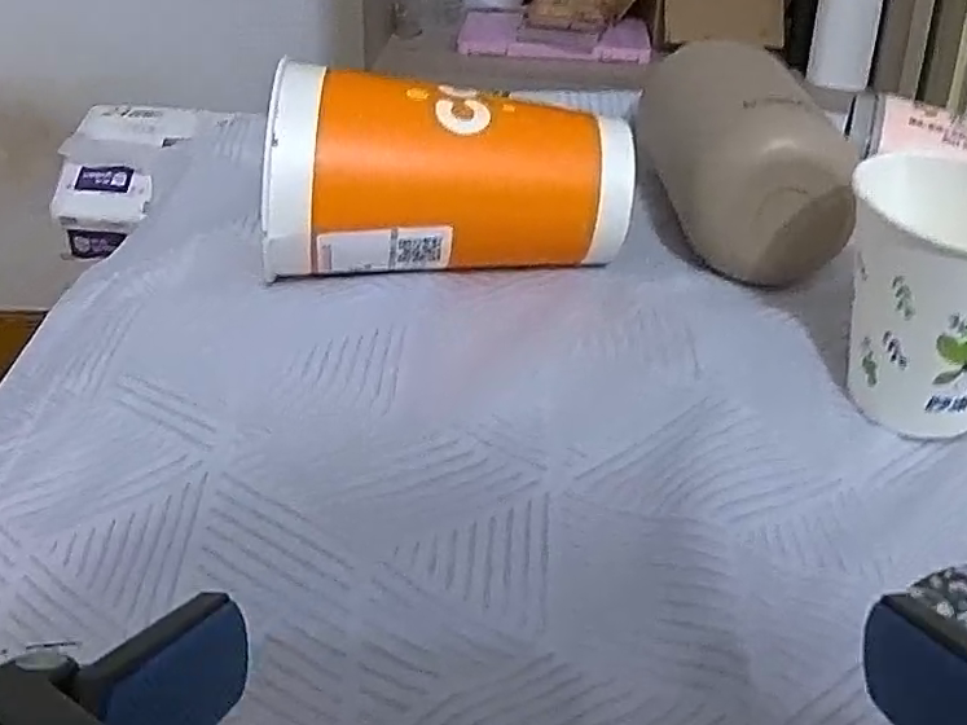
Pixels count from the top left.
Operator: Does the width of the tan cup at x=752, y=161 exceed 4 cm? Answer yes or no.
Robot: Yes
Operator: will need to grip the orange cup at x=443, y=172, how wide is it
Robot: I'd say 7.1 cm.
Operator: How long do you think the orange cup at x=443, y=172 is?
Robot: It comes to about 14.1 cm.
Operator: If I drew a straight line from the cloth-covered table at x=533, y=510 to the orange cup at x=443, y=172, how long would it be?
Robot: Looks like 13.5 cm.
